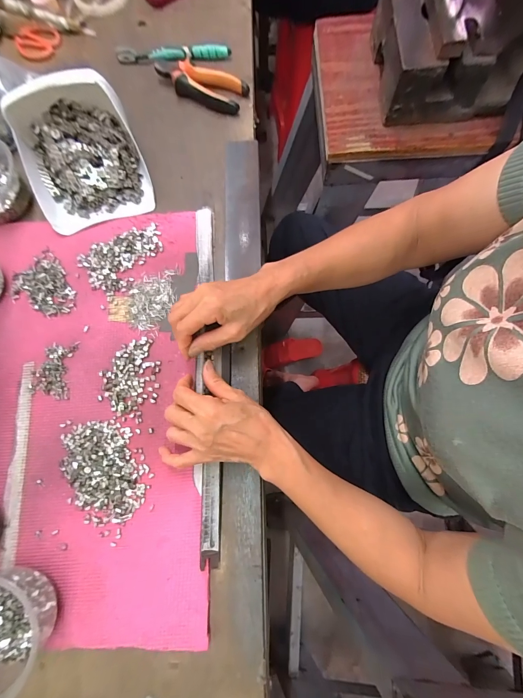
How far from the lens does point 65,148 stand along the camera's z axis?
1.380 ft

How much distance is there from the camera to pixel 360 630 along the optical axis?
1.470 feet

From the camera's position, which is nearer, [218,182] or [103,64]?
[218,182]

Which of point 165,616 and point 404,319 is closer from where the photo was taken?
point 165,616

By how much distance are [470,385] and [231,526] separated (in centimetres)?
28.6

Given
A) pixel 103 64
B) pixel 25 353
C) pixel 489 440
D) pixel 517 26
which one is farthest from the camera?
pixel 103 64

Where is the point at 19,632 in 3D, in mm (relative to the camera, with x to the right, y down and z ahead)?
(-242, 284, 272)

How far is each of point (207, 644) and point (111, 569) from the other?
0.422ft

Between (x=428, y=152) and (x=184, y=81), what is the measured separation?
1.323 ft

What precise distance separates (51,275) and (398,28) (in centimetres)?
60.1

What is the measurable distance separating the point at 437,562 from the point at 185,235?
0.470 metres

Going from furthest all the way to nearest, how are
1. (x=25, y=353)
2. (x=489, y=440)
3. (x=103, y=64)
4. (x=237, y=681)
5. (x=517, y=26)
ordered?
(x=103, y=64)
(x=517, y=26)
(x=25, y=353)
(x=237, y=681)
(x=489, y=440)

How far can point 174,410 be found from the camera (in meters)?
0.314

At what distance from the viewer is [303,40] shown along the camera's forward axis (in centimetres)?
101.7

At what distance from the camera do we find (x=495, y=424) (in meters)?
0.226

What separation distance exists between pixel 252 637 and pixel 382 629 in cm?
30.5

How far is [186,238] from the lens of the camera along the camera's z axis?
424 mm

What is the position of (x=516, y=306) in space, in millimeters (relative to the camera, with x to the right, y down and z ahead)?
(205, -32, 244)

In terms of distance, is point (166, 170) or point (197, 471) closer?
point (197, 471)

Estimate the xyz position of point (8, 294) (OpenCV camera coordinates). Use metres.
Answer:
(-0.340, -0.070, 0.404)

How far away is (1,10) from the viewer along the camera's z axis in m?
0.546

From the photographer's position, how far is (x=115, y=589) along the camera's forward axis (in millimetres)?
300

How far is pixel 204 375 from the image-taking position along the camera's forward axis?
34.0 cm
